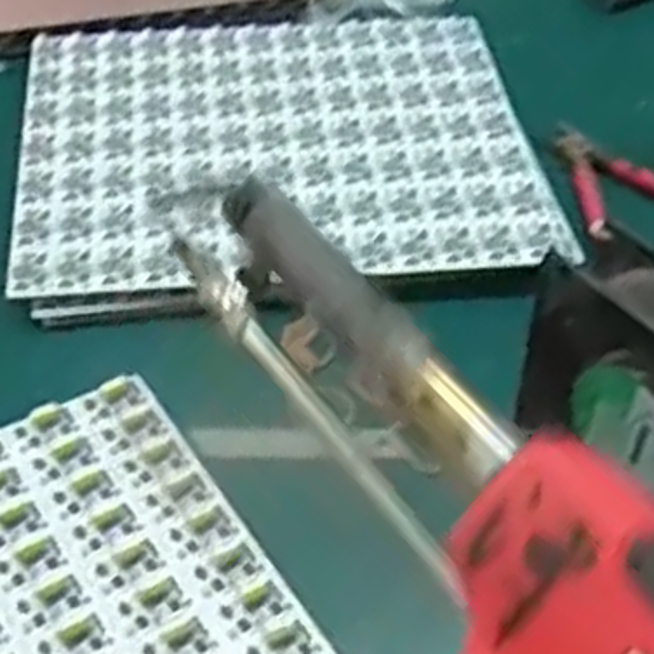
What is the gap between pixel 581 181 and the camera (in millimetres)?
713

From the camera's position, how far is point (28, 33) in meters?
0.79

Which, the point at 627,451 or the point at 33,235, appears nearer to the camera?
the point at 627,451

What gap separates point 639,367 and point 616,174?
0.24 metres

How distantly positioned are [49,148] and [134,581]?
0.947 ft

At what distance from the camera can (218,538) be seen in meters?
0.53

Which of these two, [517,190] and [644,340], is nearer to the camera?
[644,340]

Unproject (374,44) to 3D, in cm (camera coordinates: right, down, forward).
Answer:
(3.1, -18.4, 78.2)

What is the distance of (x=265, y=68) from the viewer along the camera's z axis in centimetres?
76.1

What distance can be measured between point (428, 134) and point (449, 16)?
13.0 centimetres

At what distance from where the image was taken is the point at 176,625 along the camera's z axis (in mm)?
502

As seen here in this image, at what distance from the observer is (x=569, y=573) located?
175 mm

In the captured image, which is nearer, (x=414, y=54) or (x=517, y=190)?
(x=517, y=190)

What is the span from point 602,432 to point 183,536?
186 mm

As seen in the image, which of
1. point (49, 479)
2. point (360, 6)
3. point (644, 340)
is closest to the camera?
point (644, 340)

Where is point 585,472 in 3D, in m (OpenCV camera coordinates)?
(0.038, 0.021, 0.181)

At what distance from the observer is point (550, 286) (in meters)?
0.50

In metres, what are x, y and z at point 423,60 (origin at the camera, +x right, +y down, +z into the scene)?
(0.062, -0.171, 0.773)

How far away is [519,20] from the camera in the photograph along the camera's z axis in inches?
32.85

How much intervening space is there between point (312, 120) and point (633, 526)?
0.57 metres

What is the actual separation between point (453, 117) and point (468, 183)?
6.2 cm

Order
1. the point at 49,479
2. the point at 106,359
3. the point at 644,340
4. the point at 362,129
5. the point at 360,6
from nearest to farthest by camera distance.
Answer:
the point at 644,340
the point at 49,479
the point at 106,359
the point at 362,129
the point at 360,6

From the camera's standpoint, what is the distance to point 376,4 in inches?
32.41
